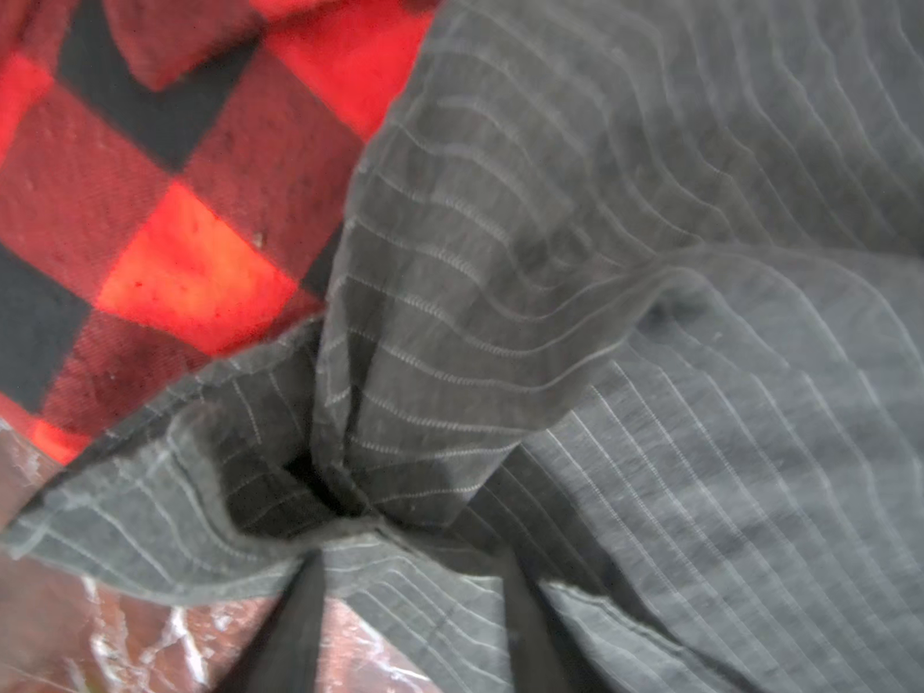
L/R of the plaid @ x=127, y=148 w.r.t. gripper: left
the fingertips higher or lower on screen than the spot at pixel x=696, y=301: lower
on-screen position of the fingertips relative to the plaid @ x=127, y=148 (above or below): below
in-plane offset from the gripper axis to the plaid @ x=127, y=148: 0.069 meters left, then 0.085 meters up
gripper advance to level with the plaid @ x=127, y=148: 0.046 meters
